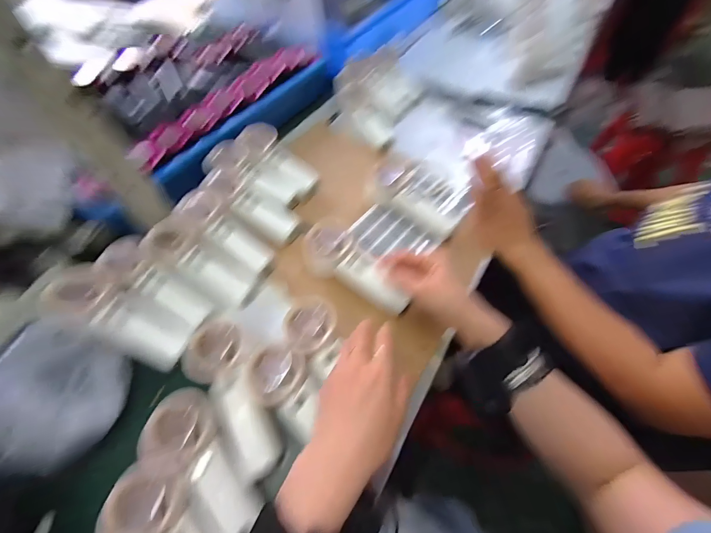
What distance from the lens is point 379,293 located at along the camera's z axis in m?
0.386

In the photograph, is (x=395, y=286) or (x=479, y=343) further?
(x=395, y=286)

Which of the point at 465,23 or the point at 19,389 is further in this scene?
the point at 465,23

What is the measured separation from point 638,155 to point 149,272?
66.55 inches

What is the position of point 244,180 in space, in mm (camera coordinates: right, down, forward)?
(-172, -133, 465)

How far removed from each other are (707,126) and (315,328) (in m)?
1.582

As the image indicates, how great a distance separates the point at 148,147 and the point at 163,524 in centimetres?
48.0

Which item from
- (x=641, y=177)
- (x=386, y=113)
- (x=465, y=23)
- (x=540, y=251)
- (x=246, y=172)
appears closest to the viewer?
(x=540, y=251)

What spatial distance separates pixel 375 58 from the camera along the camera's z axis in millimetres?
640

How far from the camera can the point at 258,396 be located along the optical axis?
30.7 cm

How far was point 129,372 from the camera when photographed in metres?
0.333

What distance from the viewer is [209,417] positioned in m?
0.300

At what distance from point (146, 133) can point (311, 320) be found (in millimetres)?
416

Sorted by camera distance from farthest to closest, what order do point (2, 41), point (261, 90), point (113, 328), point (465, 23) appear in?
point (465, 23), point (261, 90), point (113, 328), point (2, 41)

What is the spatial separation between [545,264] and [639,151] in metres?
1.243

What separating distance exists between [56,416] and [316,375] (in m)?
0.226

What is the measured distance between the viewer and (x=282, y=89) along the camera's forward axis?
59.3 cm

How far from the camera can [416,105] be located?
654 mm

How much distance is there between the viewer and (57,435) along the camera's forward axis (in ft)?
0.847

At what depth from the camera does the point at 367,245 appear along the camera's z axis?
45.8 centimetres

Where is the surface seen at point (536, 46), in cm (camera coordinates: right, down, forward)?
(41.8, -50.8, 69.4)

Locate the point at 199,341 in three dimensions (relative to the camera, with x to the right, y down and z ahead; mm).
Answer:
(-168, 81, 324)

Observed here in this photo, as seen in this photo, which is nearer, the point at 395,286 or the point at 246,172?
the point at 395,286
